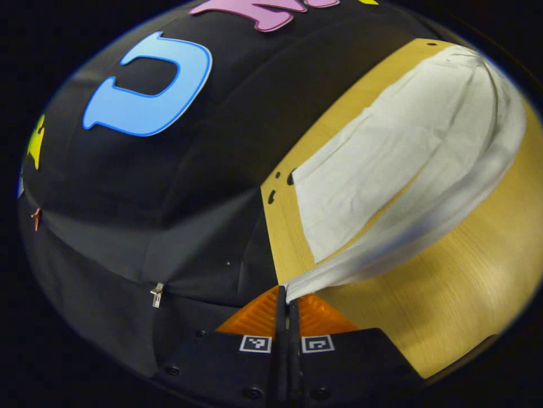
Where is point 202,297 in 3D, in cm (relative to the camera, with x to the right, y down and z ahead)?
(-25.7, 37.8, 54.1)

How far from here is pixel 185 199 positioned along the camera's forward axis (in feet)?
1.782

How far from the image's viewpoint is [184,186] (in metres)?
0.507

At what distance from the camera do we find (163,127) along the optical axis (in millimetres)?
342

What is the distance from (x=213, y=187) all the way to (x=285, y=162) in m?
0.249

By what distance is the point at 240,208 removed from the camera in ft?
2.186

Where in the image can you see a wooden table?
[469, 283]

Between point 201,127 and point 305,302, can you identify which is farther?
point 201,127

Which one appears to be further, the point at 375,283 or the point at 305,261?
the point at 305,261

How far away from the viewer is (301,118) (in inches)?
19.04

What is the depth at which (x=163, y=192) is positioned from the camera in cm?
48.4

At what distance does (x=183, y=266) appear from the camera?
1.813ft

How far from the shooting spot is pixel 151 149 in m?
0.376

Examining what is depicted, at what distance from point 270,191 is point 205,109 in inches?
13.58

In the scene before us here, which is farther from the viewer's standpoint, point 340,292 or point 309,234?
point 309,234

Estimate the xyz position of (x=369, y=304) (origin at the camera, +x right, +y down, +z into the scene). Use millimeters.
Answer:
(126, 151, 179)

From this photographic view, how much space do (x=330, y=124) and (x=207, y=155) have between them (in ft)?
1.173

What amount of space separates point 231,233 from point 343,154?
0.493 metres
